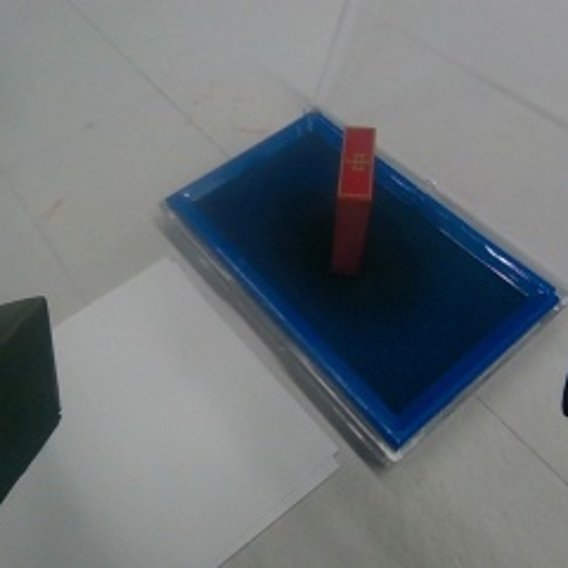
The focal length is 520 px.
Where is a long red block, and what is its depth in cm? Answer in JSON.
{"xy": [356, 195], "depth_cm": 15.5}
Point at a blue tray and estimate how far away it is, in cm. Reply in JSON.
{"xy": [403, 327], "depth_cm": 17.8}
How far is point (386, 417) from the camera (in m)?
0.162
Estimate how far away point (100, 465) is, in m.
0.175
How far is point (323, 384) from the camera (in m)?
0.175
